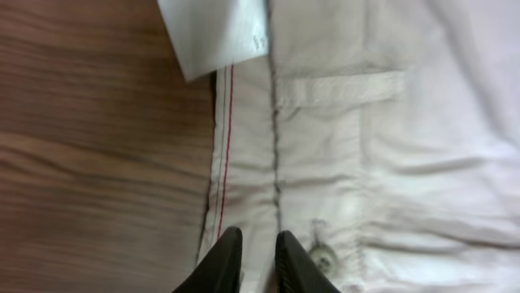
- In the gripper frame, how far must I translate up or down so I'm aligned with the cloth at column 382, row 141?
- For the arm to point straight at the cloth at column 382, row 141, its up/down shift in the gripper's own frame is 18 mm up.
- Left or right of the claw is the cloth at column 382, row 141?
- To line up with the cloth at column 382, row 141, the gripper must shift right.
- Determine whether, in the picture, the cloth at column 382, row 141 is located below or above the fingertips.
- In the picture, the cloth at column 382, row 141 is above the fingertips.
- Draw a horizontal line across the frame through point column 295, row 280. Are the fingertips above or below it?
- In the frame, the fingertips are above point column 295, row 280.
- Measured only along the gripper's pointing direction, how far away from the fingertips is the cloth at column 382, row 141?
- Counting only the direction the gripper points, the cloth at column 382, row 141 is ahead of the jaw tips by 47 mm.
